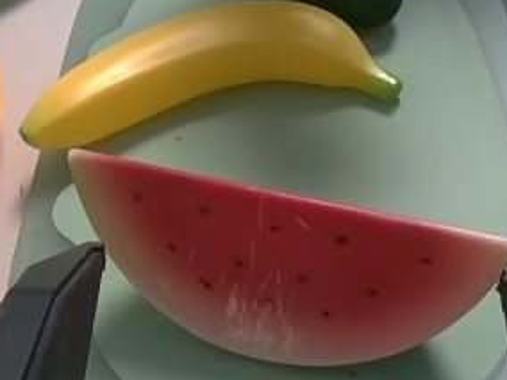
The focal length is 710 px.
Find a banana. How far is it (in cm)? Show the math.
Location: (225, 45)
Endpoints: (48, 89), (363, 44)
Size in the image = √((363 - 48)² + (89 - 44)²) = 318 px
Physical size ≈ 12.5 cm
Distance from the camera = focal length · physical size / size in the image = 710 · 12.5 / 318 = 27.9 cm
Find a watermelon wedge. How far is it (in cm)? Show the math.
Location: (284, 277)
Endpoints: (102, 239), (464, 315)
Size in the image = √((464 - 102)² + (315 - 239)²) = 370 px
Physical size ≈ 10.5 cm
Distance from the camera = focal length · physical size / size in the image = 710 · 10.5 / 370 = 20.1 cm
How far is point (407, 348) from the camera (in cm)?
20.2
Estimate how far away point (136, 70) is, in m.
0.274
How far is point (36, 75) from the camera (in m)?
0.326
